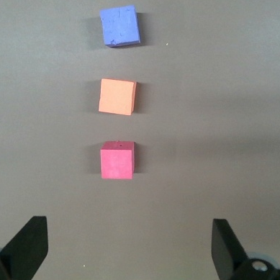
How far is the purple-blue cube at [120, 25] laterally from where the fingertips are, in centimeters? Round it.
left by 4 centimeters

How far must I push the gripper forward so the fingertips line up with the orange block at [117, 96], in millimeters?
about 348 millimeters

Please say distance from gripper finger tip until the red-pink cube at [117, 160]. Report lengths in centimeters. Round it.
about 37 centimeters

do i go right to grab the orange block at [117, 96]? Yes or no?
no

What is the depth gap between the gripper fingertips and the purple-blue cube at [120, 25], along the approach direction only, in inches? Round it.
about 13 inches

